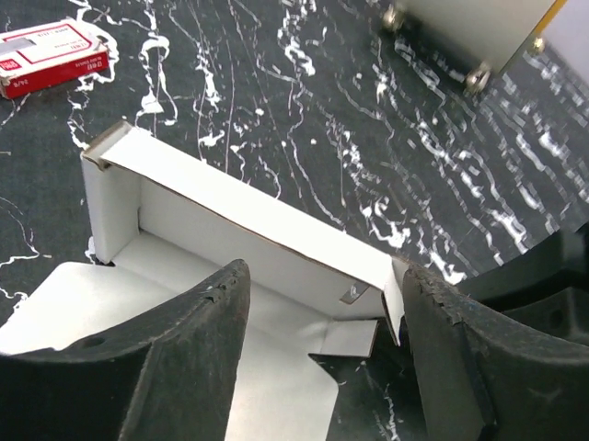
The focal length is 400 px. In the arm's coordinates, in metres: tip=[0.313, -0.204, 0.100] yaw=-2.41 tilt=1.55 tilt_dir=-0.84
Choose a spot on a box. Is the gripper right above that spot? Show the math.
Box: pixel (30, 59)
Spot straight below the gripper: (266, 351)
Gap right in the picture: about -0.171 m
Gap up in the picture: about 0.151 m
Picture right, in the arm's axes = (cos(yaw), sin(yaw)) = (cos(-2.41), sin(-2.41)) = (-0.744, -0.668)
Picture up, in the arm's axes = (-sin(yaw), cos(yaw)) = (0.668, -0.744)
Move = gap right * picture right + gap up * picture up = -0.171 * (-0.744, -0.668) + 0.151 * (0.668, -0.744) = (0.228, 0.002) m
New position = tip + move = (0.313, -0.204) + (0.228, 0.002) = (0.541, -0.202) m
Length of the move = sqrt(0.228^2 + 0.002^2) = 0.228 m
Lined up (within 0.02 m)? 0.228 >= 0.02, so no
